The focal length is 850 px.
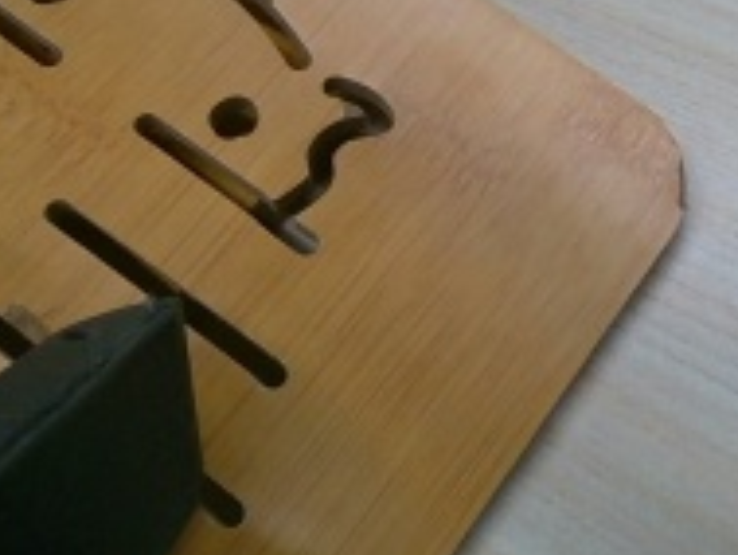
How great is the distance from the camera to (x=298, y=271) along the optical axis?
96mm

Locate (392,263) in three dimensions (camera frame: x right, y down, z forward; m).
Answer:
(0.003, -0.002, 0.095)

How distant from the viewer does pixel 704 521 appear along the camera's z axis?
95 millimetres

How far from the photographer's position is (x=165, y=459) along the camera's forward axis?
0.265ft

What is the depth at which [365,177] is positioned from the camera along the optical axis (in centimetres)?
9.9

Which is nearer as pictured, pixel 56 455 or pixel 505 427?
pixel 56 455

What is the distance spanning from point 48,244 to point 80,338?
0.027 metres

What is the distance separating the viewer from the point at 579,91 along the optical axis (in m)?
0.099

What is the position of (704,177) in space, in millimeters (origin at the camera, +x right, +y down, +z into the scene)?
(48, -14, 115)

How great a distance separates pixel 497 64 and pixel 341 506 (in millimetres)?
53

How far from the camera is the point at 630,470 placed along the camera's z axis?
0.328ft

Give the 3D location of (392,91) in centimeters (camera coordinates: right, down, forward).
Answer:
(0.3, -2.2, 10.1)

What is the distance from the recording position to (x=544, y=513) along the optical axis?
10.1 centimetres

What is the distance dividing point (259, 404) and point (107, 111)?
0.129ft

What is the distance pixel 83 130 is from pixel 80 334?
3.5 cm

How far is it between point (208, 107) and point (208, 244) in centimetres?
1.7

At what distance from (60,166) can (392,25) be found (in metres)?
0.041

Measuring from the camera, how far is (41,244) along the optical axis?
0.101 m

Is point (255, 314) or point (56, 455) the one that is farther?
point (255, 314)

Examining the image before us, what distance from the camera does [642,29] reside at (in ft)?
0.427
